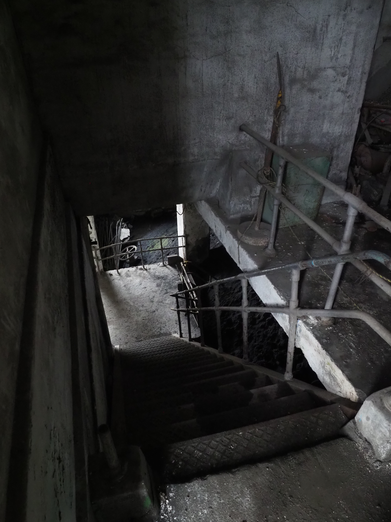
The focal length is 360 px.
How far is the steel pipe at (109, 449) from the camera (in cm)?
141.1
